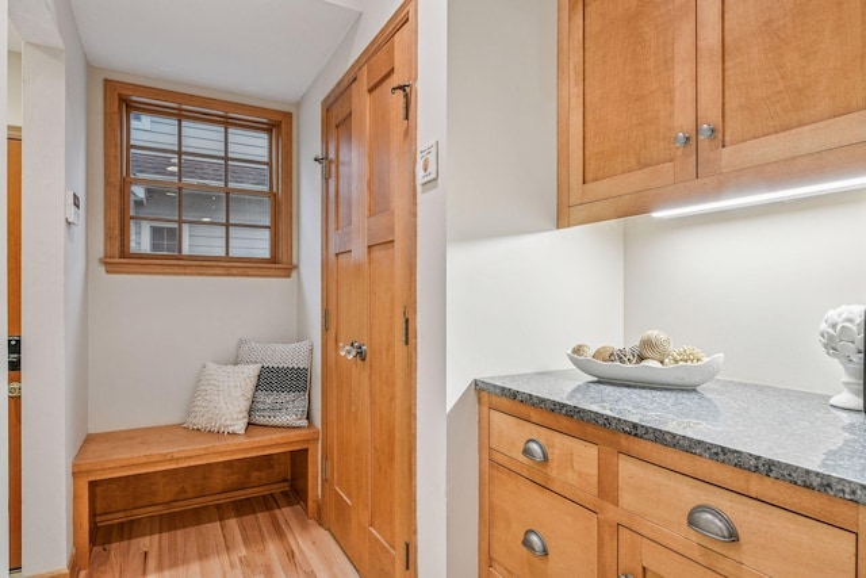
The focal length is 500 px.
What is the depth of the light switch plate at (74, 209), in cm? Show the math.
Endpoints: (72, 190), (72, 225)
Real size ≈ 15.0 cm
Apparent size = 225 - 190 = 35 px
Distance = focal length * real size / apparent size = 500 * 15.0 / 35 = 214.3 cm
